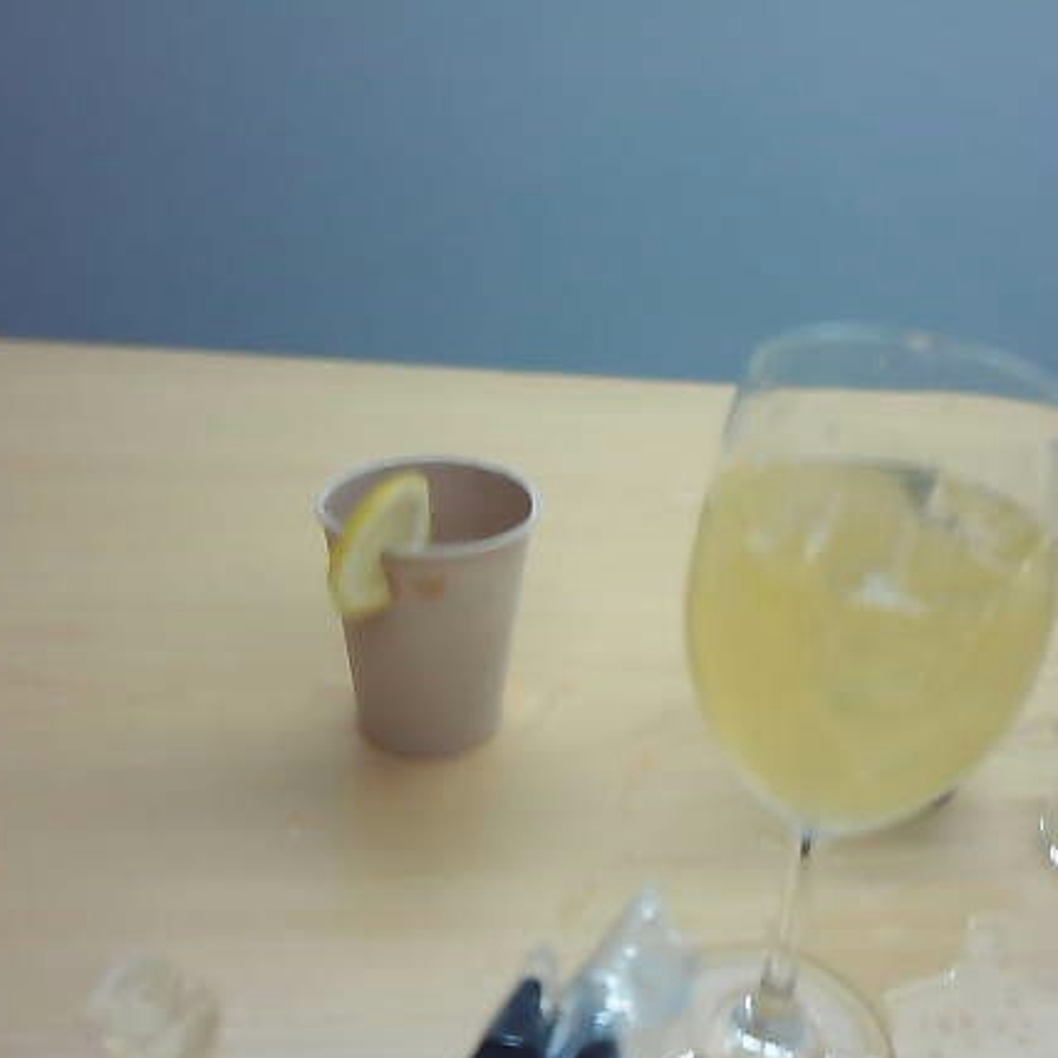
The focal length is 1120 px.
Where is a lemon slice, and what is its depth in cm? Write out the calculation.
Pixel: (375, 538)
Edges: (338, 609), (420, 477)
Size in the image = √((420 − 338)² + (609 − 477)²) = 155 px
Actual size ≈ 4.8 cm
Distance = focal length × actual size ÷ size in the image = 1120 × 4.8 ÷ 155 = 34.7 cm
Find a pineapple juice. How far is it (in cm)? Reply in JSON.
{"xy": [851, 650], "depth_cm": 21.3}
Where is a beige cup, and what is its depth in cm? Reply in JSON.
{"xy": [437, 610], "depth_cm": 37.3}
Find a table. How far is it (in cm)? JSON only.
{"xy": [70, 600], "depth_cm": 48.1}
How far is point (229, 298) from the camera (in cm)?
176.0
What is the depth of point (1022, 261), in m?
1.94
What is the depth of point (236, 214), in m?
1.70
